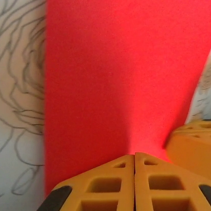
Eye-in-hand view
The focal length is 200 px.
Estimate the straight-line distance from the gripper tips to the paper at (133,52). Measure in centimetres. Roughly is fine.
5 centimetres
